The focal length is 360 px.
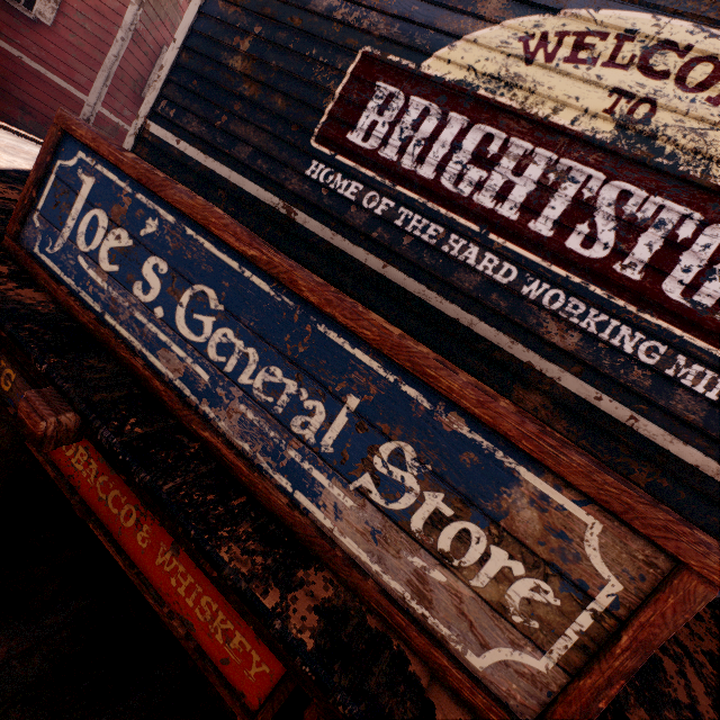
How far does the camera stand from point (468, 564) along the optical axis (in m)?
1.22

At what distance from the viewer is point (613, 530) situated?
1080mm

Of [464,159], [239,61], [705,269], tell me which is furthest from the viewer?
[239,61]

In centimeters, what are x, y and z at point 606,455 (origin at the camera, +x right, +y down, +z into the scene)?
(190, 73, 277)

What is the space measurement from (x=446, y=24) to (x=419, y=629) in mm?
4593

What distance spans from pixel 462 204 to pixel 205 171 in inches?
120

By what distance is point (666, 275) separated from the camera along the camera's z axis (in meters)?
2.70

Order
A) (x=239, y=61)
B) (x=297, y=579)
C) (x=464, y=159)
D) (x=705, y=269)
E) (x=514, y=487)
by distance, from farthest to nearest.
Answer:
(x=239, y=61), (x=464, y=159), (x=705, y=269), (x=297, y=579), (x=514, y=487)

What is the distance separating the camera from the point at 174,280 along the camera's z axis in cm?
171

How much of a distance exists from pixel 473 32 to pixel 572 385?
10.7 feet

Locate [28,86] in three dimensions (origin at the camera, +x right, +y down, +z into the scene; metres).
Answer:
(-7.36, -6.09, 8.00)

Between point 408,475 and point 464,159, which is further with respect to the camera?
point 464,159

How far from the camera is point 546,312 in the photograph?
2971 millimetres

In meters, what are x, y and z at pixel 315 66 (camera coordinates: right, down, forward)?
(-0.47, -3.10, 3.81)

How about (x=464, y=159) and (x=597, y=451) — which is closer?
(x=597, y=451)

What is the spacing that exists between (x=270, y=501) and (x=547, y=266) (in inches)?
110

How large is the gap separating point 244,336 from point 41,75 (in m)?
11.1

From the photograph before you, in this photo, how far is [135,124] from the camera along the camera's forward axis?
464cm

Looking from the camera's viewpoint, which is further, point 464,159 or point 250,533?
point 464,159

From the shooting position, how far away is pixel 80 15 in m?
7.78

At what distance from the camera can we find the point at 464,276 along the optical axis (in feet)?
10.5

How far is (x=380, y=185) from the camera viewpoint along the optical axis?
138 inches

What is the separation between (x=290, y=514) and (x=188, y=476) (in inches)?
17.0
